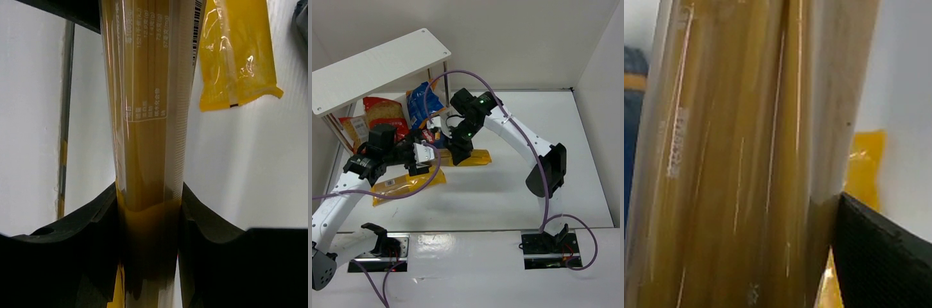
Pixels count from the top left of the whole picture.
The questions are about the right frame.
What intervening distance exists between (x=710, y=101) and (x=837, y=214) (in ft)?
0.16

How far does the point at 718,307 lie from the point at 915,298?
1.55 inches

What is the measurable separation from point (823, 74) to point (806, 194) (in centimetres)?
2.9

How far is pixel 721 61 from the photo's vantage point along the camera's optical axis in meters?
0.11

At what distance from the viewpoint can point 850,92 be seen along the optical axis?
13.8 centimetres

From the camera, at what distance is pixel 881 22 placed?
34.4 centimetres

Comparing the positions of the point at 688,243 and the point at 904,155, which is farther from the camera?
the point at 904,155

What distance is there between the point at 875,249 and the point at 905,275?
0.02 m

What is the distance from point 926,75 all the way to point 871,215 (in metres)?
0.22

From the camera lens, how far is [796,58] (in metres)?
0.12

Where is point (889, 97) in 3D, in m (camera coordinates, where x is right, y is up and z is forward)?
(0.067, 0.035, 0.339)

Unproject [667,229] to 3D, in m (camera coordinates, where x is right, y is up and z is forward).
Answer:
(-0.023, -0.015, 0.107)

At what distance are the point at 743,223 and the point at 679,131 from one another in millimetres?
23

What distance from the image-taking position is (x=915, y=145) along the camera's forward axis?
332 mm

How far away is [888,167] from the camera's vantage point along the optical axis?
335 millimetres

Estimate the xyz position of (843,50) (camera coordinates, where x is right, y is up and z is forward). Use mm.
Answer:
(16, 26, 136)

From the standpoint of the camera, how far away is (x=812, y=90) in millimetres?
122

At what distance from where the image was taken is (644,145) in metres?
0.11

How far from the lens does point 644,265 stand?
0.11 meters

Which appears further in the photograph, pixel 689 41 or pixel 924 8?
pixel 924 8

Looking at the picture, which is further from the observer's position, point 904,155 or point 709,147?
point 904,155
